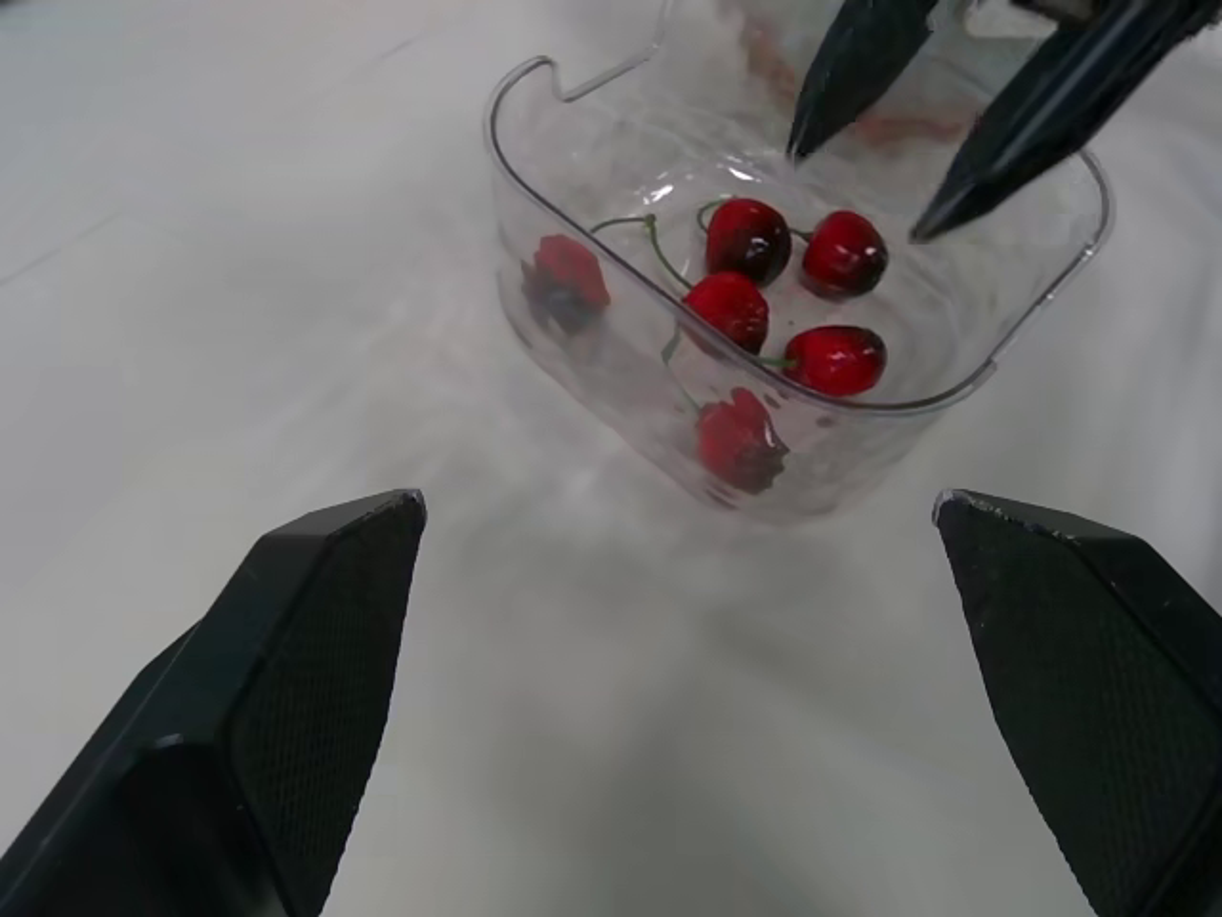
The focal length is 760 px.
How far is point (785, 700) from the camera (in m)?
0.205
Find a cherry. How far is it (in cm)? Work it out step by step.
Location: (837, 362)
Edges: (786, 358), (885, 364)
Span in the image = √((885 - 786)² + (364 - 358)²) = 99 px
True span ≈ 3.3 cm
Depth = focal length × true span / span in the image = 760 × 3.3 / 99 = 25.3 cm
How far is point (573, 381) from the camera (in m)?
0.253
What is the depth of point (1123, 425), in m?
0.272
